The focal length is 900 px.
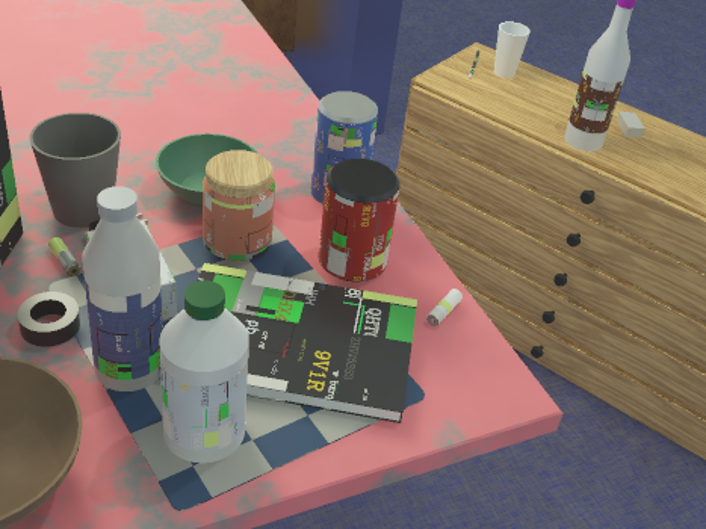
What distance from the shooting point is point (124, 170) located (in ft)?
3.43

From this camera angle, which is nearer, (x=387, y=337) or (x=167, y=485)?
(x=167, y=485)

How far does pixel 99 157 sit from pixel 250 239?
172mm

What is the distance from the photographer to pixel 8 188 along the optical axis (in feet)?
2.90

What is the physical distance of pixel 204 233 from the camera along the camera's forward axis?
93.3 cm

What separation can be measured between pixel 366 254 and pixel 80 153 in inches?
13.26

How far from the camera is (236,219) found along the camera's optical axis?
2.944ft

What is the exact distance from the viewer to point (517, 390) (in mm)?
843

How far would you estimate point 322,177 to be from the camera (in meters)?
1.00

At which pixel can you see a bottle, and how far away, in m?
[123, 295], 0.719 m

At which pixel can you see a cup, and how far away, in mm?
[77, 174], 901 mm

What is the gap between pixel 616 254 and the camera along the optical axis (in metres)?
1.76

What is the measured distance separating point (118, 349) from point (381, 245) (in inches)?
11.40

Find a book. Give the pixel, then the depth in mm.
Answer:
(321, 342), 841 mm

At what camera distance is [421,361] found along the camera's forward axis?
0.86 m

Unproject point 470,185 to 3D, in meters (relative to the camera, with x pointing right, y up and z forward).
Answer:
(0.251, 0.169, 1.903)

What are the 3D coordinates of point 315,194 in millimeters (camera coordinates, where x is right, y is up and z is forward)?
(-43, 81, 1029)

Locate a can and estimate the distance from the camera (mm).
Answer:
(357, 219), 879 mm

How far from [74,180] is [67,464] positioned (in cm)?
34.1
